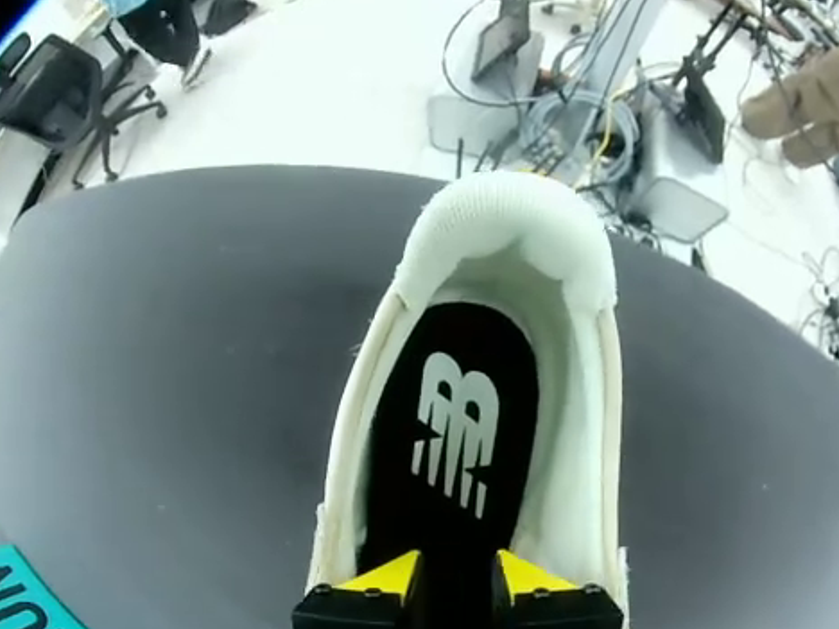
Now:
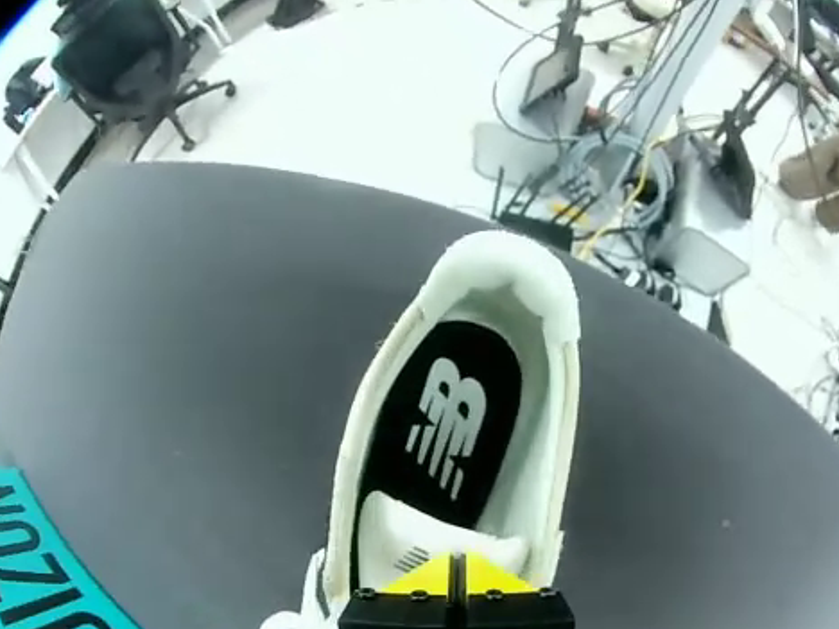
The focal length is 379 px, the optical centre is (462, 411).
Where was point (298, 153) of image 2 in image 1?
[249, 156]
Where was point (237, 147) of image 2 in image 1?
[186, 161]
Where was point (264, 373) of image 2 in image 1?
[235, 399]
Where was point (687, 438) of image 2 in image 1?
[712, 403]
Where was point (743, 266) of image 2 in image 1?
[720, 209]
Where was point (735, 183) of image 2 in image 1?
[703, 128]
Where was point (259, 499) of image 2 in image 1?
[254, 540]
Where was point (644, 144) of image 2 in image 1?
[605, 98]
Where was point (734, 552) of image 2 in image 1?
[768, 516]
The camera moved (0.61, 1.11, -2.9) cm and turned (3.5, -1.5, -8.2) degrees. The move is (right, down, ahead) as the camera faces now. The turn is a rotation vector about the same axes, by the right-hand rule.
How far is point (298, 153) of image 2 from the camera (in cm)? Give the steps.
In image 1: (249, 156)
Lens distortion: too large to triangulate
Depth by eye ~ 104.7 cm
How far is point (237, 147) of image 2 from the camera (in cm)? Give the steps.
In image 1: (186, 161)
Lens distortion: too large to triangulate
Depth by eye ~ 105.0 cm
